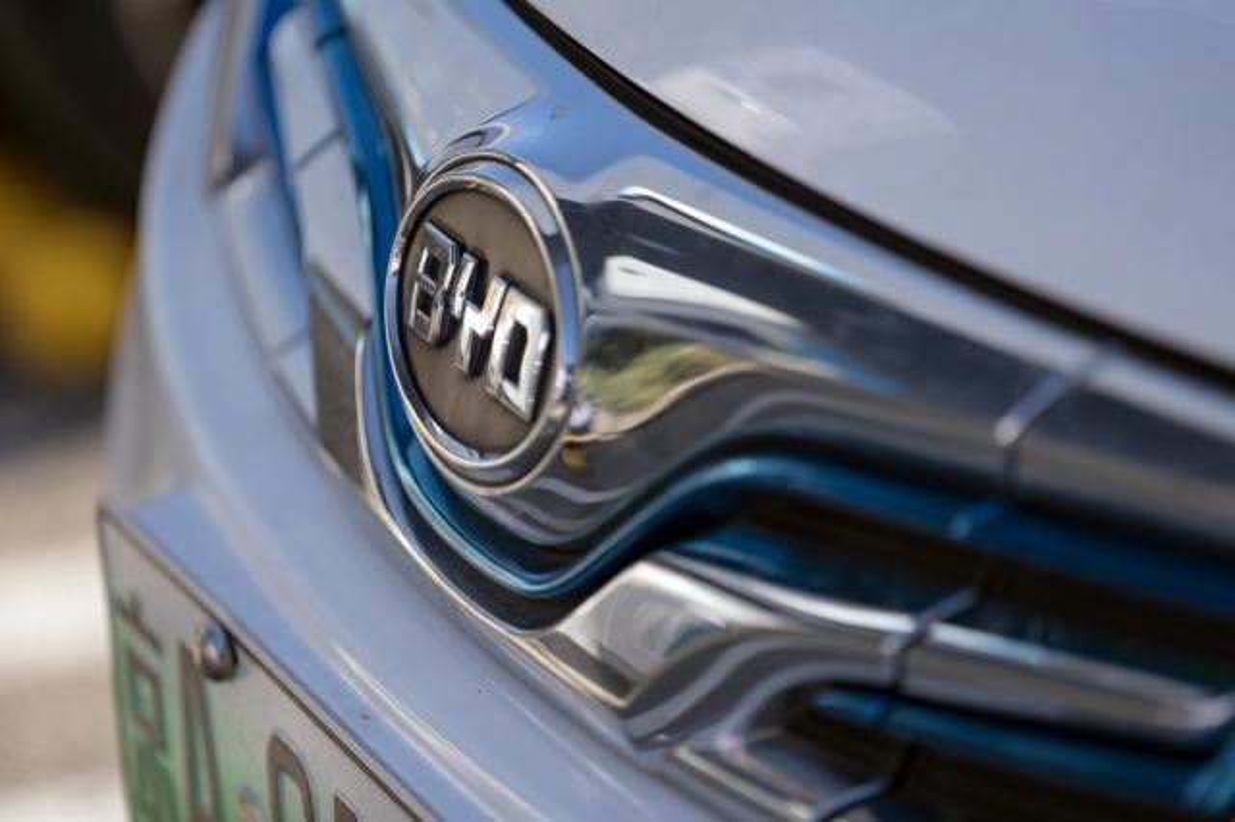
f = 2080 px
What depth would a depth sensor at the camera report for the byd lettering near <481, 321>?
Options: 284.6 centimeters | 139.9 centimeters | 68.7 centimeters
=> 68.7 centimeters
